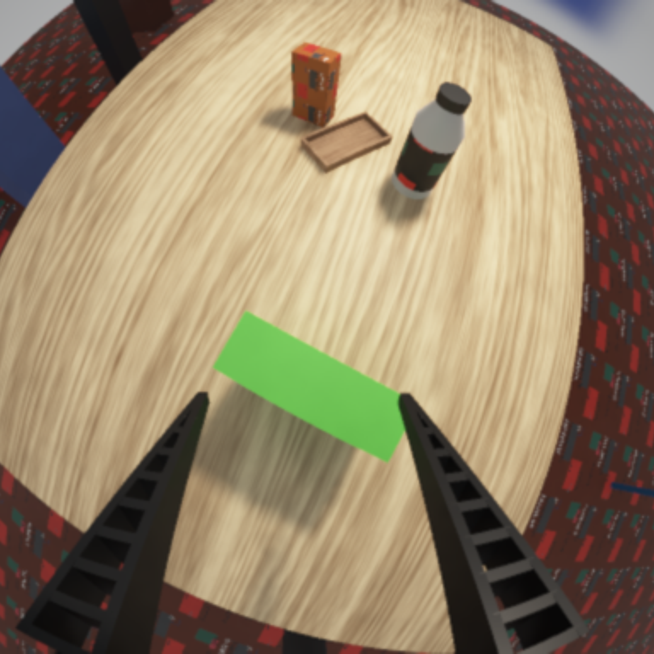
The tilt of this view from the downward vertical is 12°.
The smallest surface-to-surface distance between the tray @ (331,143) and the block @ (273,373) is 19.7cm.
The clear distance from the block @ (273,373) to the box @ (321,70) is 26.8cm.
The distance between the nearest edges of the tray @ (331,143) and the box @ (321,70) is 1.0cm.
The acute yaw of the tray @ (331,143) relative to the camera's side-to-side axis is 34°.
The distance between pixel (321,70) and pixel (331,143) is 9.3cm.
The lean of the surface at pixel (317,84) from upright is 0°.
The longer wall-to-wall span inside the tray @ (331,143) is 9.1cm.
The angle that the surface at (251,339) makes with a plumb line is 90°.
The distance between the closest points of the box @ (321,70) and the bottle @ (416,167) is 10.1cm.
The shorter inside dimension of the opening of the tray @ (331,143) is 4.5cm.
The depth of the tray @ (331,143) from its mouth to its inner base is 1.0cm.
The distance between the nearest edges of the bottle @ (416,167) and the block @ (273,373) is 21.4cm.
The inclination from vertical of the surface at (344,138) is 89°.
